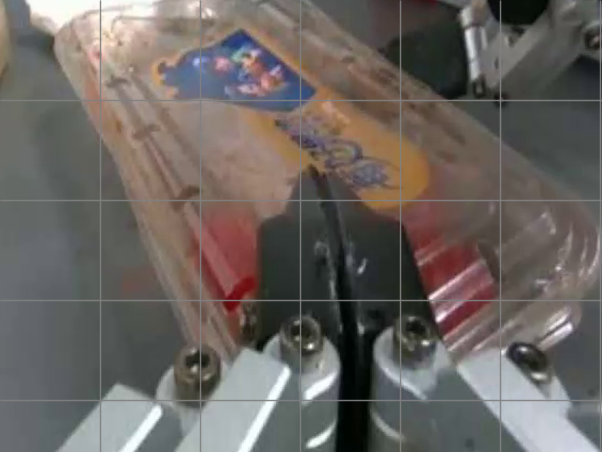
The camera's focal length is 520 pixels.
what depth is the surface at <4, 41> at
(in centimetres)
25.7 centimeters
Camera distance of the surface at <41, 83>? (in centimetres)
26.3 centimeters
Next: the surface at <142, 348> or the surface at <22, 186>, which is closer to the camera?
the surface at <142, 348>
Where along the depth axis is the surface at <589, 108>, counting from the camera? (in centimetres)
25.5 centimeters
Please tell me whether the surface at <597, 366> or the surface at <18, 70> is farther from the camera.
the surface at <18, 70>
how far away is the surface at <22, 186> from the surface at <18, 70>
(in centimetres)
8.9 centimeters
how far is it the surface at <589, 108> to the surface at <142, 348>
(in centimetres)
22.3 centimeters
